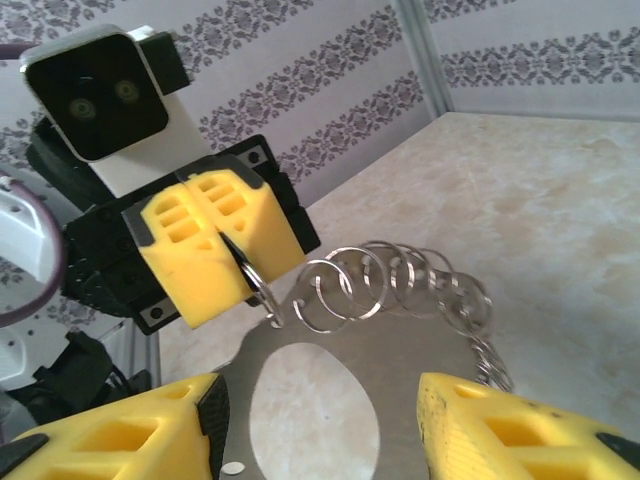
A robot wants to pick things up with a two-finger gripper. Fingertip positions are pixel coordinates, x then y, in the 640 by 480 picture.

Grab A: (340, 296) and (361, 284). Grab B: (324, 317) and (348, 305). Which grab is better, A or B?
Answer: A

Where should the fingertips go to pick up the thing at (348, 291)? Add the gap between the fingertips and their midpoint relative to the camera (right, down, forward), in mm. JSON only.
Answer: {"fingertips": [[337, 294], [361, 282]], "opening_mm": 34, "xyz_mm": [37, 56, 502]}

